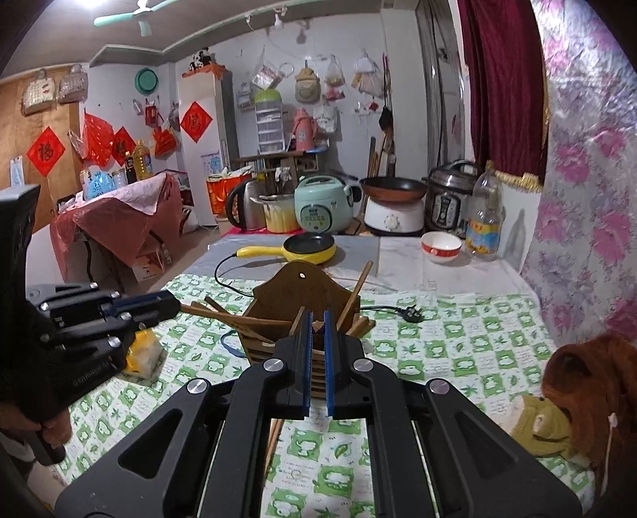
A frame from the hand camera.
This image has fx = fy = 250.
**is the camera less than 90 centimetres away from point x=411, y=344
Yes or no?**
yes

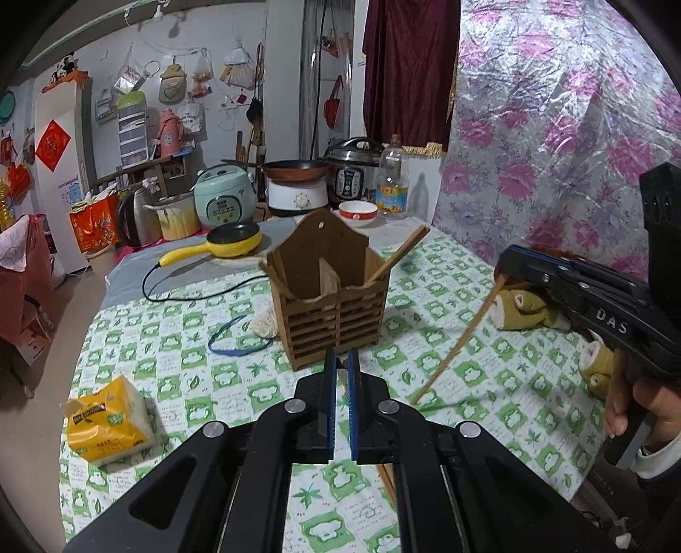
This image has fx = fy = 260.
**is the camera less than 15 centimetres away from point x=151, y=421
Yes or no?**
no

